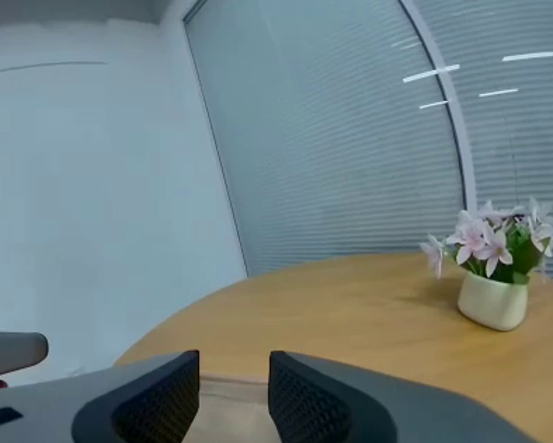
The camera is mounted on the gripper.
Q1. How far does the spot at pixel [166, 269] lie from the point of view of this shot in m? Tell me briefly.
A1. 0.980 m from the camera.

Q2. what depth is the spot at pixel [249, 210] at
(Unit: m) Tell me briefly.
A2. Close to 1.075 m.

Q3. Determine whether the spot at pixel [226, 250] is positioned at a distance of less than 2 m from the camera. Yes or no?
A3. Yes.

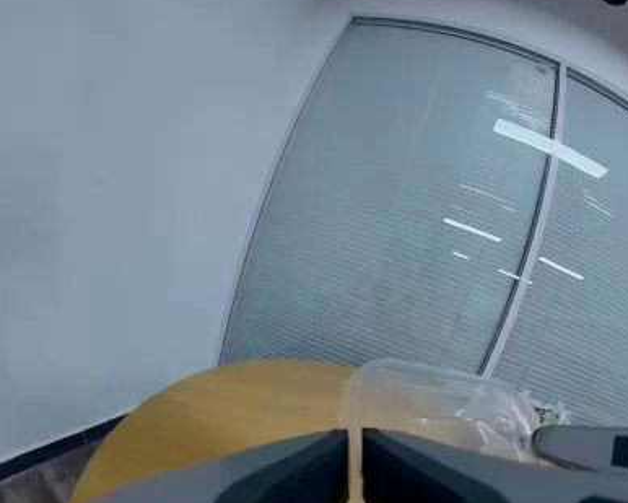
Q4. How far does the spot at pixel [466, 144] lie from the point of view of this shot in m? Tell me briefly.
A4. 0.816 m from the camera.

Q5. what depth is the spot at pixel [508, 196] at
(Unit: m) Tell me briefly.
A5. Close to 0.737 m.

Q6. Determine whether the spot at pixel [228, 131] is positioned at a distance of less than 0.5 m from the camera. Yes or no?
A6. No.

